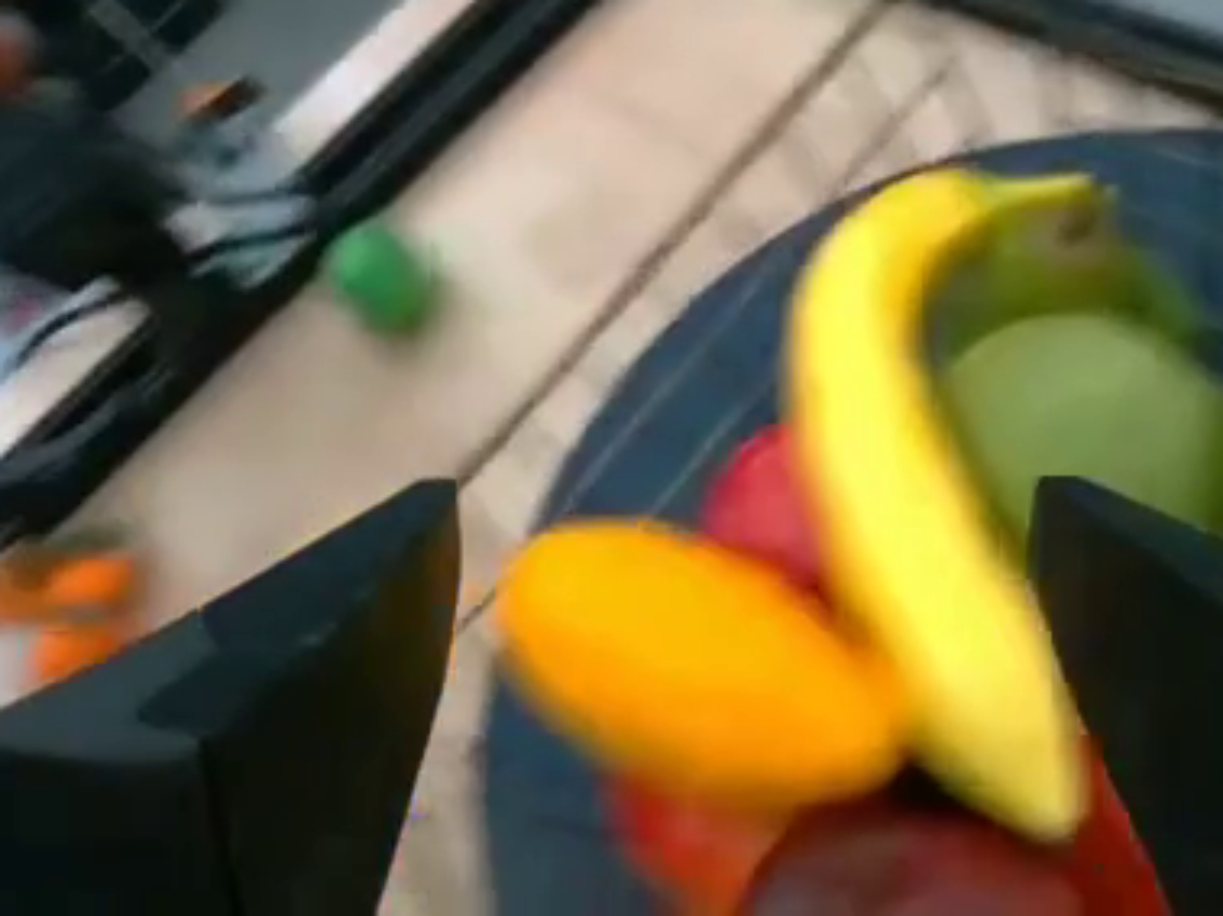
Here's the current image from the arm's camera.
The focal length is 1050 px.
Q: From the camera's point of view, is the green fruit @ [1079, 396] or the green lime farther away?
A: The green lime is more distant.
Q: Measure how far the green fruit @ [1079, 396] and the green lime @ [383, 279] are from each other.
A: The distance is about 35.6 cm.
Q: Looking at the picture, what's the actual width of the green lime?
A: 5.7 cm, roughly.
